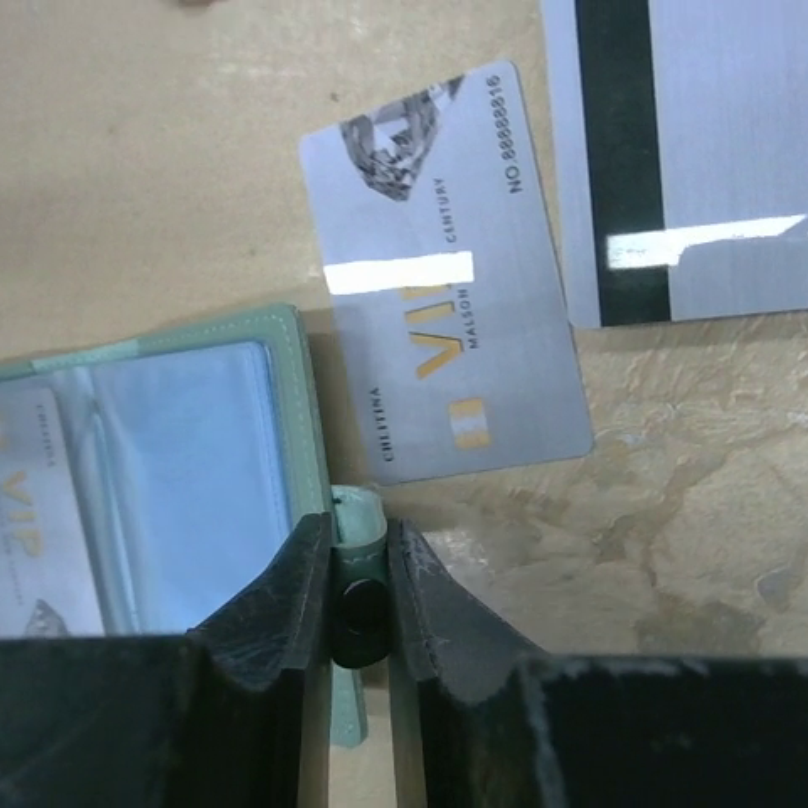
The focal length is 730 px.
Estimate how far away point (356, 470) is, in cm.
18.1
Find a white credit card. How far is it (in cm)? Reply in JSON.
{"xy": [421, 172], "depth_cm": 16.3}
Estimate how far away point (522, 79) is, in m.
0.152
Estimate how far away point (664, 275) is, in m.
0.134
